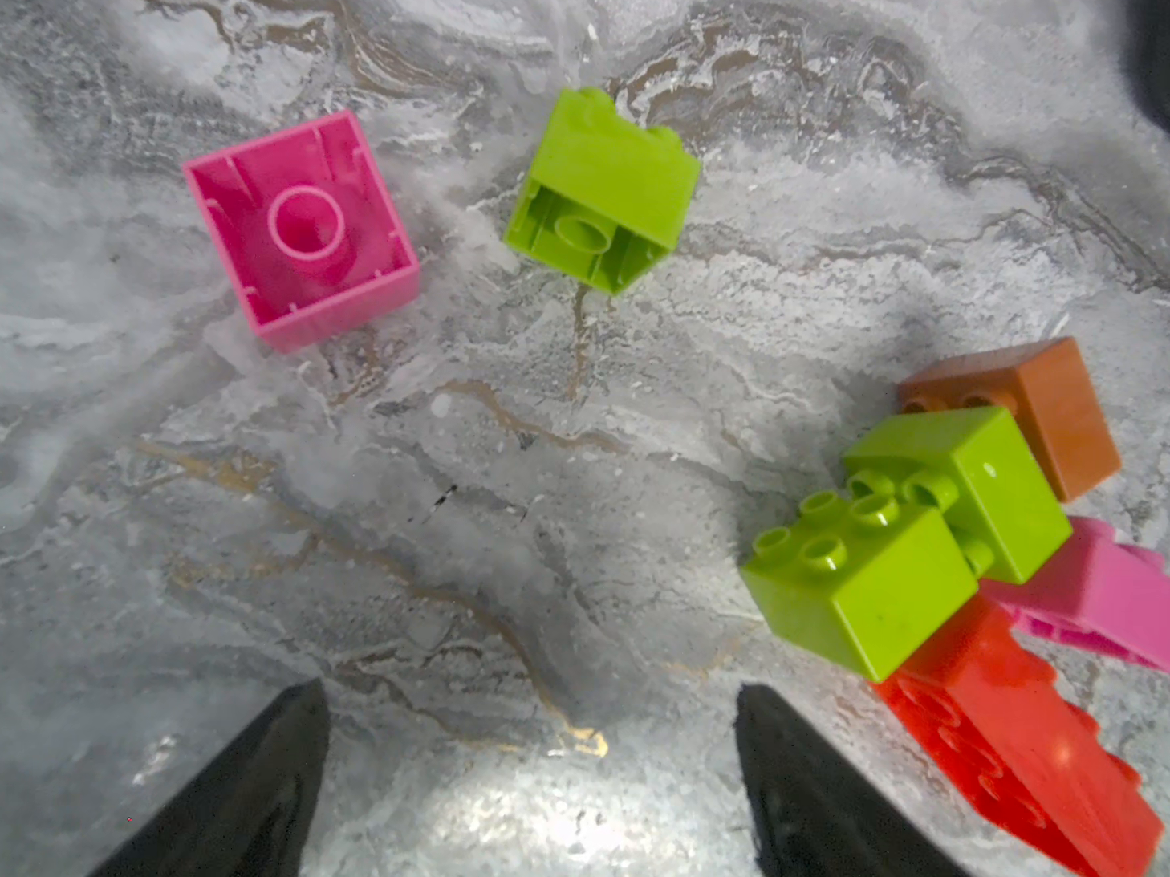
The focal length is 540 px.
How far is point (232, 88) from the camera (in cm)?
12.0
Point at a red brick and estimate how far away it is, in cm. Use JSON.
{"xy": [1021, 752], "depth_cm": 11.2}
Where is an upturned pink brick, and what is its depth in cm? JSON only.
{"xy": [302, 228], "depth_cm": 10.5}
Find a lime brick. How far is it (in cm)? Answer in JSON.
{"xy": [601, 188], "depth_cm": 10.3}
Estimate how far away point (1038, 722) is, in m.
0.11
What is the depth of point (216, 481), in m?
0.11
